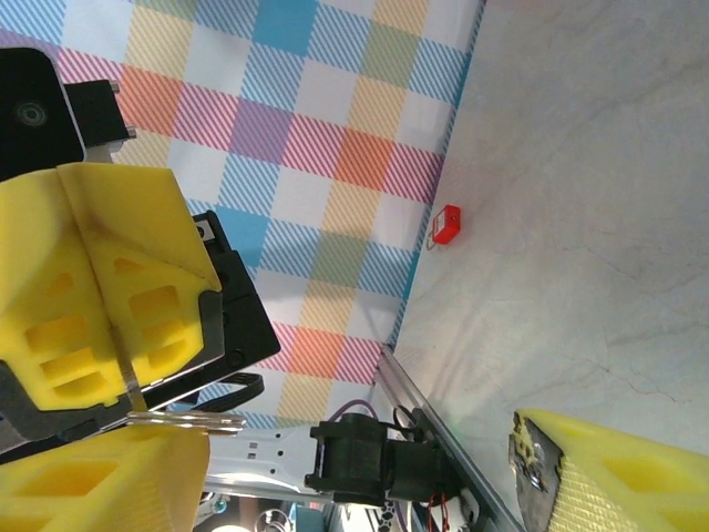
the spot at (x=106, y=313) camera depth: 9.0 cm
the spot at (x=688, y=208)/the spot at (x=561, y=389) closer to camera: the spot at (x=688, y=208)
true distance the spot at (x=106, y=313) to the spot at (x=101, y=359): 1.4 cm
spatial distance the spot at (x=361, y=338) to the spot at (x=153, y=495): 72.8 cm
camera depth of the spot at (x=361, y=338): 79.1 cm
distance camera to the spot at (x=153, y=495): 7.1 cm
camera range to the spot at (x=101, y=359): 9.6 cm
